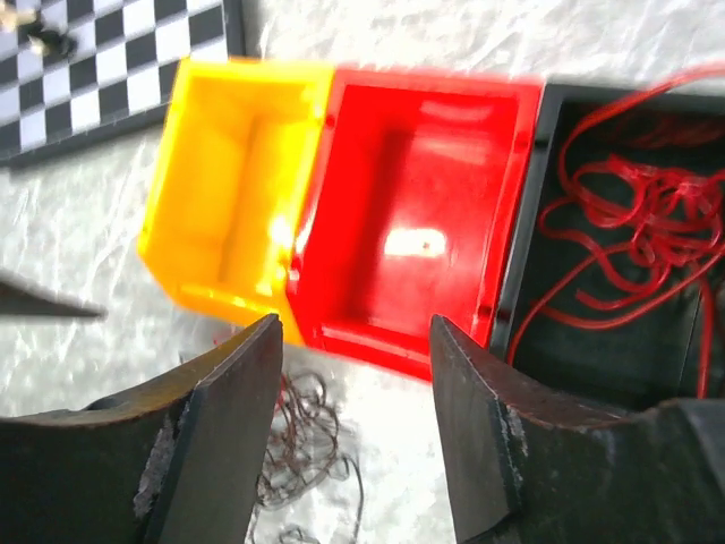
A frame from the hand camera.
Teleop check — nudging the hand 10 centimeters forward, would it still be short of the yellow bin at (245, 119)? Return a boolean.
True
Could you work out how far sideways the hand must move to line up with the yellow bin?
10.1 centimeters to the left.
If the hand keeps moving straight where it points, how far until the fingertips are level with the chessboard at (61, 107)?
31.2 centimeters.
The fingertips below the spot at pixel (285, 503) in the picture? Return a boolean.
False.
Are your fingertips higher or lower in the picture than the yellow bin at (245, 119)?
Lower.
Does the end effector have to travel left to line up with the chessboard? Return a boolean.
True
